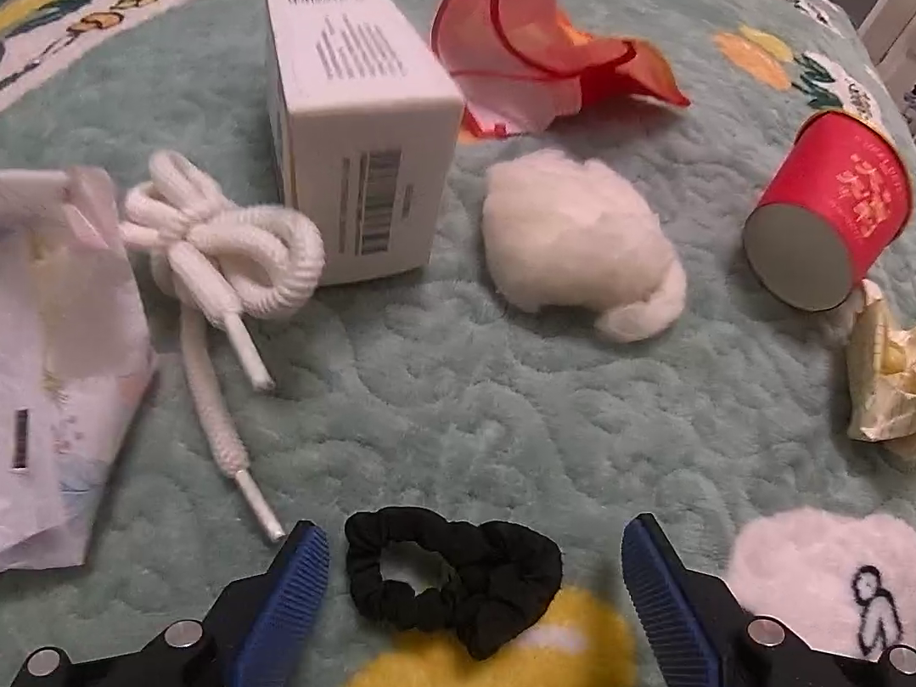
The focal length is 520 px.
Of the cotton wad and the red wrapper, nearest the camera position is the cotton wad.
At full length, the black scrunchie measures close to 4.8 centimetres.
The z-distance from the camera to the black scrunchie is 11.2 centimetres.
Comparing the green quilt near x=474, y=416 and the white box, the smaller distance from the camera belongs to the white box.
From the lens, the red paper cup is about 14.7 centimetres away.
